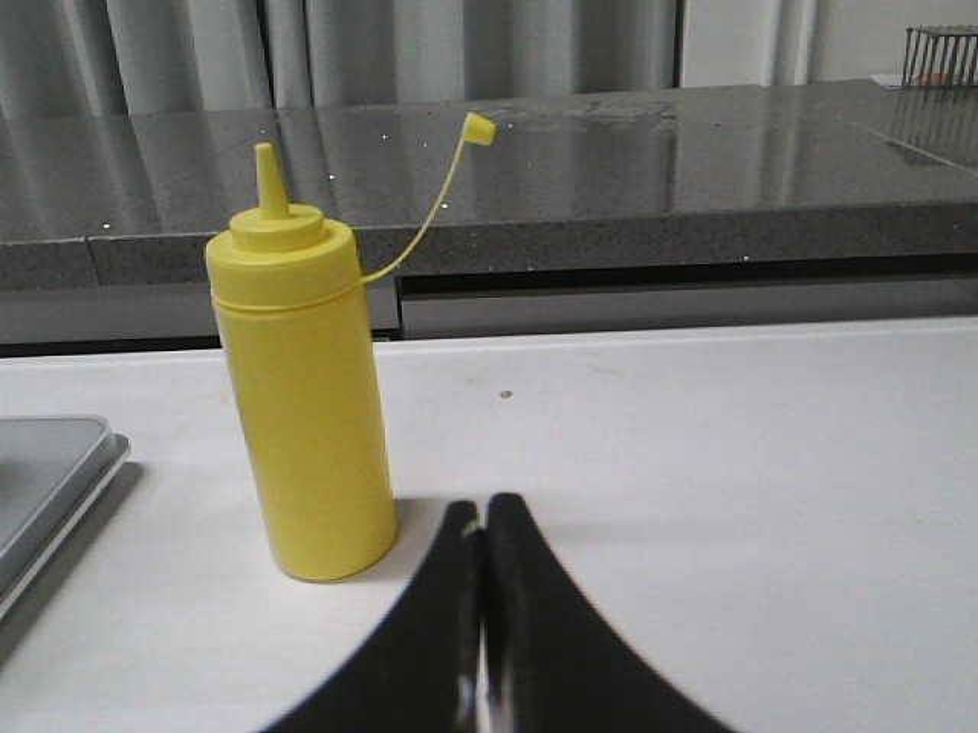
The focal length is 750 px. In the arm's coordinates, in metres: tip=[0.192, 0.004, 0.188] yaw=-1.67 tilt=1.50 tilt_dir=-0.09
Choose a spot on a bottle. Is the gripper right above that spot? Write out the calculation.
Bottle: at (307, 414)
Where the gripper would land: below the picture
Gap right in the picture ≈ -0.086 m
Gap up in the picture ≈ 0.186 m
Picture right, in the arm's axes = (cos(yaw), sin(yaw)) = (cos(-1.67), sin(-1.67)) = (-0.099, -0.995)
Picture up, in the arm's axes = (-sin(yaw), cos(yaw)) = (0.995, -0.099)
Move = gap right × picture right + gap up × picture up = -0.086 × (-0.099, -0.995) + 0.186 × (0.995, -0.099) = (0.194, 0.067) m
New position = tip + move = (0.192, 0.004) + (0.194, 0.067) = (0.386, 0.071) m
Length of the move = √(0.194² + 0.067²) = 0.205 m
Lined up (within 0.02 m)? 0.205 ≥ 0.02, so no
